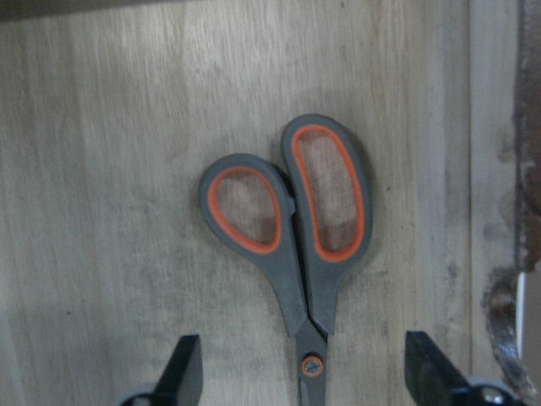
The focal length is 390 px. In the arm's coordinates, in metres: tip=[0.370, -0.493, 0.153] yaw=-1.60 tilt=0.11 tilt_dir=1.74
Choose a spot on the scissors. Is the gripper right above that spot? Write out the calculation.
Scissors: at (300, 279)
Where the gripper would land: (303, 316)
Error right in the picture ≈ -0.001 m
Error up in the picture ≈ 0.019 m
Picture right, in the arm's axes = (cos(yaw), sin(yaw)) = (cos(-1.60), sin(-1.60)) = (-0.029, -1.000)
Picture up, in the arm's axes = (-sin(yaw), cos(yaw)) = (1.000, -0.029)
Move = error right × picture right + error up × picture up = -0.001 × (-0.029, -1.000) + 0.019 × (1.000, -0.029) = (0.019, 0.000) m
Target = tip + move = (0.370, -0.493) + (0.019, 0.000) = (0.389, -0.493) m
Length of the move = √(0.019² + 0.000²) = 0.019 m
Lined up (within 0.02 m)? 0.019 < 0.02, so yes
